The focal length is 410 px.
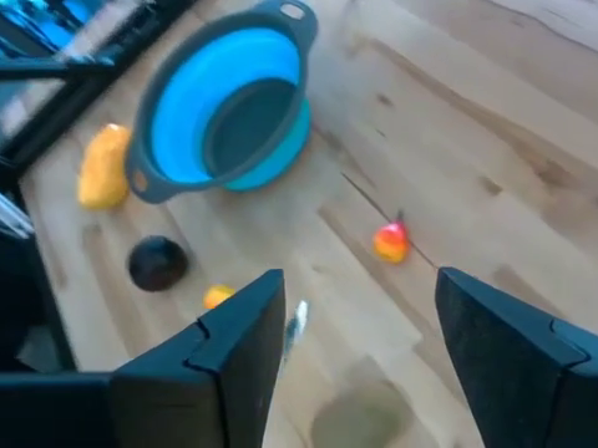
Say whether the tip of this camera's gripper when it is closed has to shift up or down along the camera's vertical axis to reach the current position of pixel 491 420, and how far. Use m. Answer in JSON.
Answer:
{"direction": "down", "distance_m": 0.021}

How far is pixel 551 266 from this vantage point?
0.959ft

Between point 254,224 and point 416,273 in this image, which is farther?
point 254,224

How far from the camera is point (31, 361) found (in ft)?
4.561

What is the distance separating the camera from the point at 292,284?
15.25 inches

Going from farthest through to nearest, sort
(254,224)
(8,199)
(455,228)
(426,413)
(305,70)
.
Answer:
(8,199) → (254,224) → (305,70) → (455,228) → (426,413)

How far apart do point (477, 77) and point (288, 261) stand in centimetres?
25.2

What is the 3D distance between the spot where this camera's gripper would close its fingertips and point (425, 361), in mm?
237

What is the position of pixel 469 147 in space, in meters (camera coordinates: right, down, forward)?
(0.152, -0.069, 0.352)

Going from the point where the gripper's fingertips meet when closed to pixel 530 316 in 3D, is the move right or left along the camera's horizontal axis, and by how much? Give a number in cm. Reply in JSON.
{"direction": "right", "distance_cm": 2.3}

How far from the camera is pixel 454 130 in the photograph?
1.193ft

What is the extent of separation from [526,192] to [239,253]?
0.275 m

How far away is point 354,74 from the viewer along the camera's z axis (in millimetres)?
437

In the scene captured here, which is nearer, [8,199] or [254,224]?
[254,224]

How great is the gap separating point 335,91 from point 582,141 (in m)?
0.243

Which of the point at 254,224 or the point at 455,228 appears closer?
the point at 455,228

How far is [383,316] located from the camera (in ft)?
1.111

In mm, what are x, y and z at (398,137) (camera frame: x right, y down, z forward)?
(96, -84, 388)

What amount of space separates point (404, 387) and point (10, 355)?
142.1cm

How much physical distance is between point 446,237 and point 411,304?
6.4 cm

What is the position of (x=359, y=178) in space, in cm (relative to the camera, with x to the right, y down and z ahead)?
(5.9, -4.4, 39.2)

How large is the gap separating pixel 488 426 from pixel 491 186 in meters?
0.292

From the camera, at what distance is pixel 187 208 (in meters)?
0.480

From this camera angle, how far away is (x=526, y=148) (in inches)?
12.93

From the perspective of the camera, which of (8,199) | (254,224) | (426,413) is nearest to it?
(426,413)

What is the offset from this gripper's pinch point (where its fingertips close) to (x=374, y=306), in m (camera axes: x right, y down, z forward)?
(0.045, 0.053, 0.236)

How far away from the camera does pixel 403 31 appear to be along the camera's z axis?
42.6 cm
